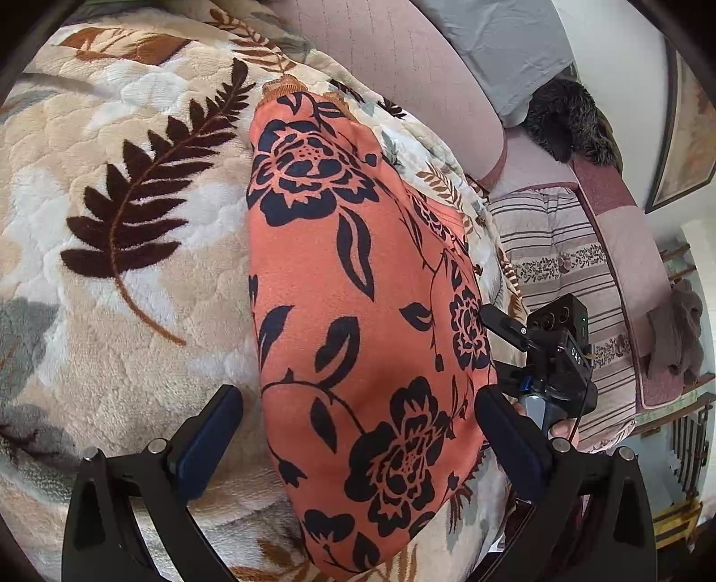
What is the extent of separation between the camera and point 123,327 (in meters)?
0.081

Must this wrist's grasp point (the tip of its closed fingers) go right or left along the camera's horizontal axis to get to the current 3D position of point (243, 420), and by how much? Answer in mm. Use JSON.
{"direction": "left", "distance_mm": 51}

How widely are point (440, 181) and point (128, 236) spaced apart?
1.505 ft

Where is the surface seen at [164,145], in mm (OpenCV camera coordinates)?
(-109, -92, 106)

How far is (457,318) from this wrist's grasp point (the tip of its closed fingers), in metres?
0.076

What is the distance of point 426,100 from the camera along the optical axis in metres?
0.370

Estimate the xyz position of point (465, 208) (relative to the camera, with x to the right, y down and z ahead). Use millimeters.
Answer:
(221, -202, 500)

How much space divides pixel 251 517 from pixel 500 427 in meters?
0.110

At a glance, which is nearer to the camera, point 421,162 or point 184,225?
point 184,225

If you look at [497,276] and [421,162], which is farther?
[497,276]

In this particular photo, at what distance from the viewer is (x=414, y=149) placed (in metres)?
0.373

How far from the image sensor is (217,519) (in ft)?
0.238

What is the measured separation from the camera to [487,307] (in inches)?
7.69

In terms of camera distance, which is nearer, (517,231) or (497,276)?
(497,276)

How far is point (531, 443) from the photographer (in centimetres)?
6.4

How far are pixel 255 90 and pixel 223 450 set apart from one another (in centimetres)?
24.6

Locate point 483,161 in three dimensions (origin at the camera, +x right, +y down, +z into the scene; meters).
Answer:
(0.301, -0.345, 0.532)

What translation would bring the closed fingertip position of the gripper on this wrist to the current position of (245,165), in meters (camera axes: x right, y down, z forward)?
(-0.070, -0.125, 0.017)

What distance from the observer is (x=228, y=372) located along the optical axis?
112mm

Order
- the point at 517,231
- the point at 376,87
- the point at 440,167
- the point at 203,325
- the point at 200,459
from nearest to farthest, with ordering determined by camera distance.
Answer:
1. the point at 200,459
2. the point at 203,325
3. the point at 376,87
4. the point at 440,167
5. the point at 517,231

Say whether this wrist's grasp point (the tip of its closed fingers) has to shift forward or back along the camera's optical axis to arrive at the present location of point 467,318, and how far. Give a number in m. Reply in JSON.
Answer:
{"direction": "forward", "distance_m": 0.046}

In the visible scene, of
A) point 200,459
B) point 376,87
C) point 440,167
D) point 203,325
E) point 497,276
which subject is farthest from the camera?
point 497,276

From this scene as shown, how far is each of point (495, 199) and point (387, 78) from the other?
473 millimetres

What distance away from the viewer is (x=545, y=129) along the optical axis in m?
0.554

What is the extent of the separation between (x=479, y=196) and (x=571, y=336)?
569 millimetres

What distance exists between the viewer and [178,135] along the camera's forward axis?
0.371 ft

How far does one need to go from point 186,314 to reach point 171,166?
0.085m
